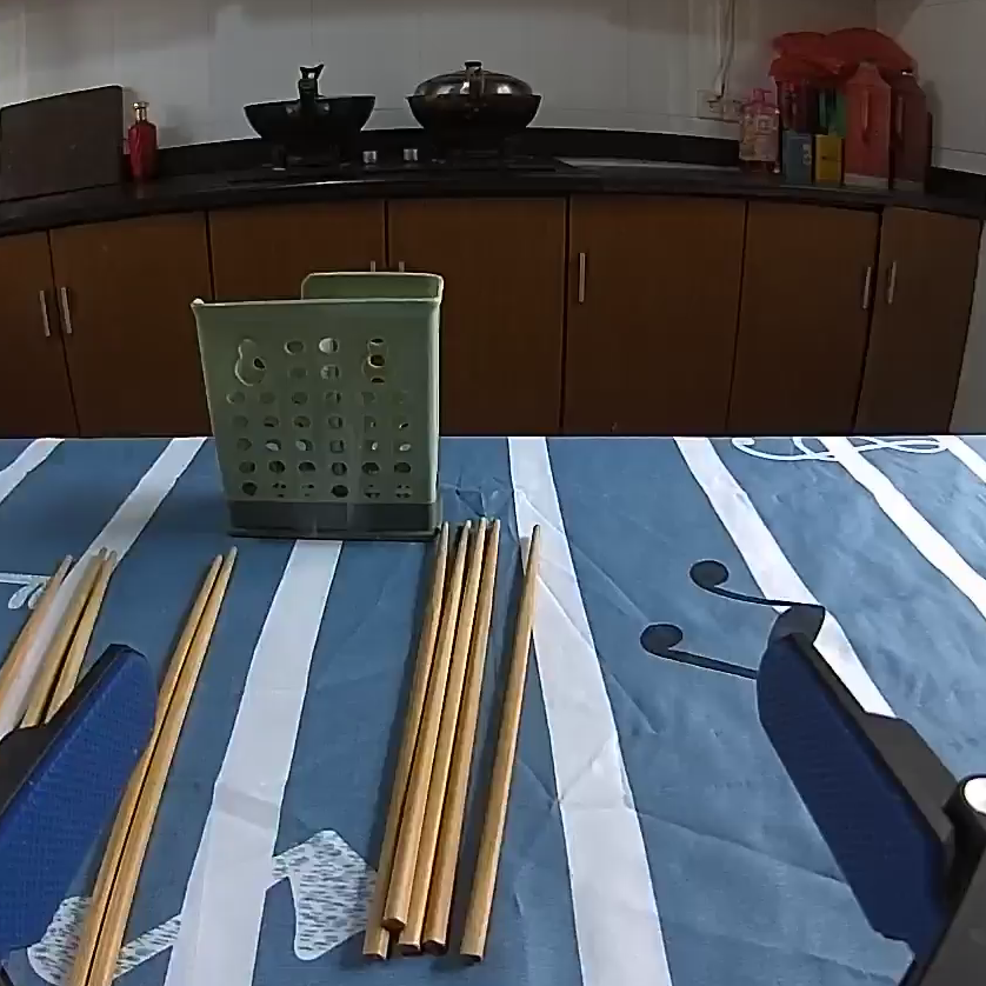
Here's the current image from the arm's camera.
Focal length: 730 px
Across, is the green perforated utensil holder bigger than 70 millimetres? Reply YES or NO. YES
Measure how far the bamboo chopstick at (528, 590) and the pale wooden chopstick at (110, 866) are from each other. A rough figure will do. 245 millimetres or so.
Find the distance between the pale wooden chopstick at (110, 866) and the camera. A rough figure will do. Estimated at 203 millimetres.
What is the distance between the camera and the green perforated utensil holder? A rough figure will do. Approximately 384 millimetres.
